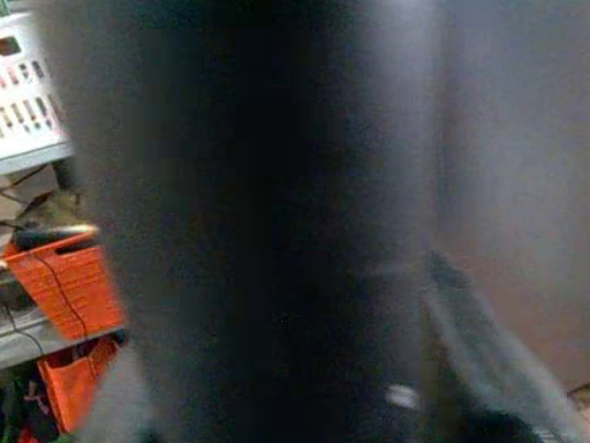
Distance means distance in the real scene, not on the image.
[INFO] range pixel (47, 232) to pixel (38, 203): 0.15 metres
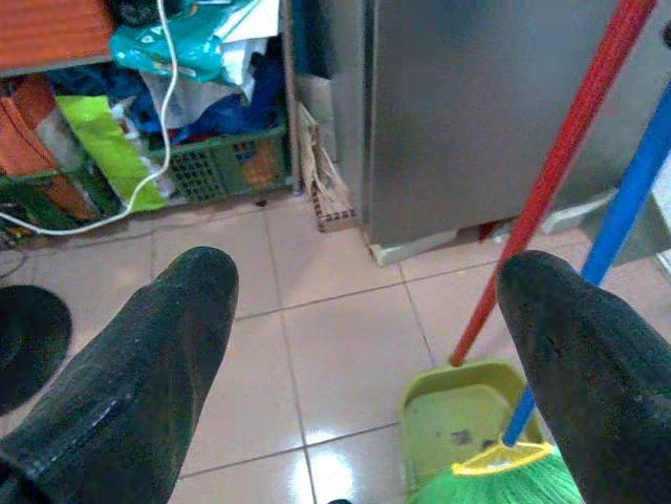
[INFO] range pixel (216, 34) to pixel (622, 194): 0.62 metres
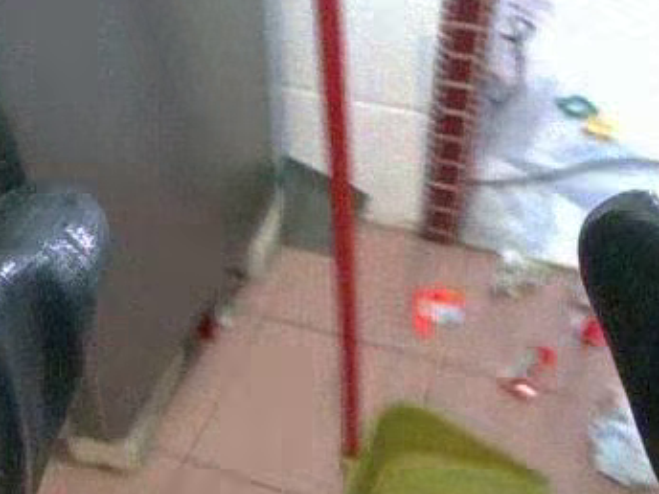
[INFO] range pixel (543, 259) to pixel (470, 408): 0.36 metres
